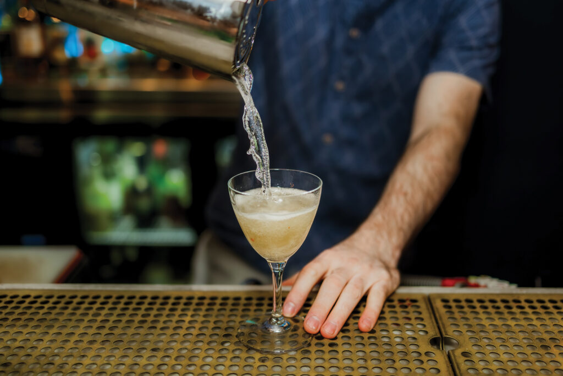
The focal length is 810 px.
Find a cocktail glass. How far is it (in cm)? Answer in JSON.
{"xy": [275, 245], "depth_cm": 69.6}
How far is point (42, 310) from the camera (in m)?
0.729
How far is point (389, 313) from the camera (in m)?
0.728
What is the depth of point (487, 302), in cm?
74.0
